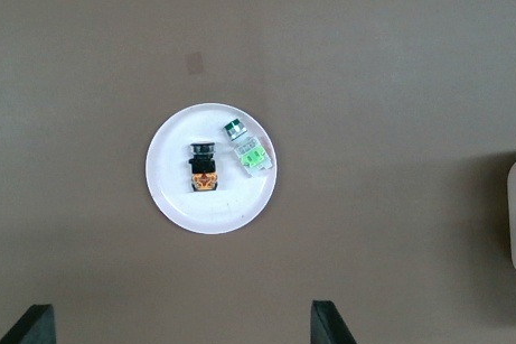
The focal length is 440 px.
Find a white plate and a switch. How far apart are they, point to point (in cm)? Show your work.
White plate: pixel (212, 210), depth ≈ 63.0 cm
Switch: pixel (206, 169), depth ≈ 60.3 cm
Gap in the image plane ≈ 6.0 cm
Depth gap = 63.0 - 60.3 = 2.7 cm
Straight-line distance = √(gap in the image plane² + depth gap²) = √(6.0² + 2.7²) = 6.6 cm
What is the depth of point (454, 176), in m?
0.627
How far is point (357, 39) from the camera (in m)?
0.618
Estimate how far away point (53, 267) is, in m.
0.635
